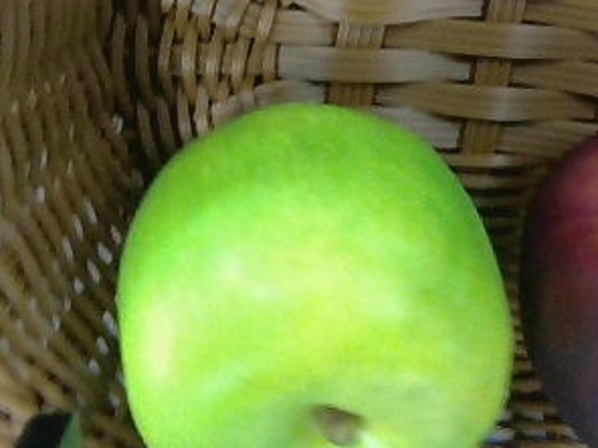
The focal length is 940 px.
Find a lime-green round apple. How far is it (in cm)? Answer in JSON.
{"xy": [316, 315], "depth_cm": 17.0}
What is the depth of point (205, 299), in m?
0.173
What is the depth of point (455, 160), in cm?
23.7
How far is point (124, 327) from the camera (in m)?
0.188
